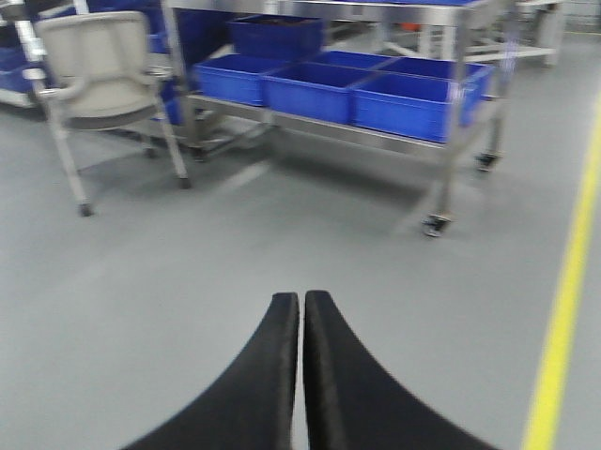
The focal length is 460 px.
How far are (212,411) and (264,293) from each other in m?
1.610

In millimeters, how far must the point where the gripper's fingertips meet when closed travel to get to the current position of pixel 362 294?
1549

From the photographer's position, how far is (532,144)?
273.7 centimetres

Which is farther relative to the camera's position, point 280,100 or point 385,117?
point 280,100

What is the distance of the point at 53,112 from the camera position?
6.904 ft

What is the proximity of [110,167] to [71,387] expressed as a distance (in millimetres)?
1581

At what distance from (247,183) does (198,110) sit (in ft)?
1.876

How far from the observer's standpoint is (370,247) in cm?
188.2

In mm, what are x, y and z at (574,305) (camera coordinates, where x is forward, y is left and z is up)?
(1562, -916, -316)

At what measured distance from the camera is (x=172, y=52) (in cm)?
235.5

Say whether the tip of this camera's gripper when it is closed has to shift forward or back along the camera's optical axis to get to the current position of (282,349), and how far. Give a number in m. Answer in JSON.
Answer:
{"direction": "back", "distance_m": 0.033}

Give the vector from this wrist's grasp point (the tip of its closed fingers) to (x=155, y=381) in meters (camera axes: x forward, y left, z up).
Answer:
(1.214, 0.411, -0.458)

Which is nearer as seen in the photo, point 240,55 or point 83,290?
point 83,290

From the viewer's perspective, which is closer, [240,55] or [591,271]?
[591,271]

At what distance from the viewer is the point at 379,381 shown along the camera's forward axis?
7.8cm

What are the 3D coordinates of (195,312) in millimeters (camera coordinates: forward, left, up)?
(1573, 351, -346)

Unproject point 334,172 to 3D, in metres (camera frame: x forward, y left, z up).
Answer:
(2.495, -0.190, 0.203)

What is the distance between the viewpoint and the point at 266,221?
2077 mm

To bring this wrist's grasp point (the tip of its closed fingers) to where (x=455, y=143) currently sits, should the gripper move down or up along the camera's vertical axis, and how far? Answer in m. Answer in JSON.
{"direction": "up", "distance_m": 0.281}

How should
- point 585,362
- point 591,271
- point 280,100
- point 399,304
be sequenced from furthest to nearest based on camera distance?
point 280,100 > point 591,271 > point 399,304 > point 585,362

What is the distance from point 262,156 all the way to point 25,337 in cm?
156.8

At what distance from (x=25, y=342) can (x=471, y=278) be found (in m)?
1.514

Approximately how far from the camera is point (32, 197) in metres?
2.372

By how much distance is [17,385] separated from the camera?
1.337 metres

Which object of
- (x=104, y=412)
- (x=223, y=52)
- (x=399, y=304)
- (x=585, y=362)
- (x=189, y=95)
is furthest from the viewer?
(x=223, y=52)

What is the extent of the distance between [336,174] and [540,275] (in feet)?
3.645

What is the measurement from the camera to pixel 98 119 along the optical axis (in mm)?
2086
